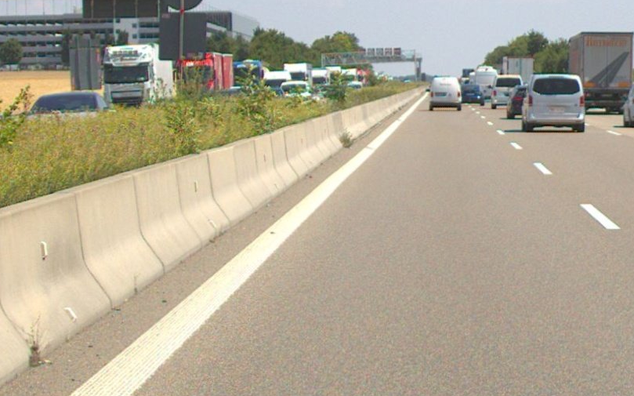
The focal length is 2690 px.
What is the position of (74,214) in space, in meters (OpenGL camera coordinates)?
(-1.53, -0.10, -17.14)

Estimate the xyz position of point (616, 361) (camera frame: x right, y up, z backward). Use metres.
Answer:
(1.69, -0.91, -15.13)

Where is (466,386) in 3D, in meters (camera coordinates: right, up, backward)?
(0.78, -0.97, -13.95)

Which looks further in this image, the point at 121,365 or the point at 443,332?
the point at 443,332

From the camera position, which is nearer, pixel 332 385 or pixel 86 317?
pixel 332 385

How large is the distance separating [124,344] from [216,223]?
31.3 ft

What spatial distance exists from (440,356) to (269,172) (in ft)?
60.0

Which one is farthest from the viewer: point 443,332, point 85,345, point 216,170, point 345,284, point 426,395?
point 216,170

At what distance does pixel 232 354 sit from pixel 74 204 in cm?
213

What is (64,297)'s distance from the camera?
16.2 meters

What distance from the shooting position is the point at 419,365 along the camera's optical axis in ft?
48.9

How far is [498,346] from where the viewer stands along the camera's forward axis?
16.0 meters

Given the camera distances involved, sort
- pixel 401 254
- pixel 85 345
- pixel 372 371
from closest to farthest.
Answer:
pixel 372 371, pixel 85 345, pixel 401 254

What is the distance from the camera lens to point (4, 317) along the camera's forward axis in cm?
1412

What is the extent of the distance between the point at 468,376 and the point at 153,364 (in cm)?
180

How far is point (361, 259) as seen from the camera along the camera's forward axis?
23807mm

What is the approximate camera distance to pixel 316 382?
46.2 ft

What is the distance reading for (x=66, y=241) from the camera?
651 inches

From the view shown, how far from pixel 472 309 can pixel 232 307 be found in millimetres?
1671

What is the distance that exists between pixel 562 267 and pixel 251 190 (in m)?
8.32

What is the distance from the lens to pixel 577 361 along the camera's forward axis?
15.2m

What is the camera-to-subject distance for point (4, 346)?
13.9 meters

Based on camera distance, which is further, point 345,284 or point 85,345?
point 345,284
